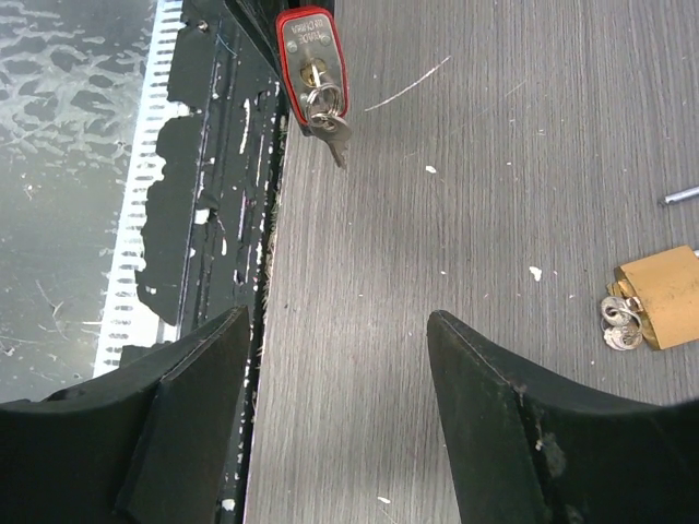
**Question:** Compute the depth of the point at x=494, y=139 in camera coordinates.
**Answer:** Estimated at 31.9 cm.

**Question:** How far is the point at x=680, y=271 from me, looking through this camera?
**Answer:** Close to 26.6 cm.

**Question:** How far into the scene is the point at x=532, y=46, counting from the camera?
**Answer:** It's roughly 32.9 cm from the lens.

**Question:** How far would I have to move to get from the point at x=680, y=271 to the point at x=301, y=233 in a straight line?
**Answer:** Best guess: 25.3 cm.

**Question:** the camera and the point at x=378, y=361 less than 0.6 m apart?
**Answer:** Yep.

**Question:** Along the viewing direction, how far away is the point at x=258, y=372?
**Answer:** Looks like 32.0 cm.

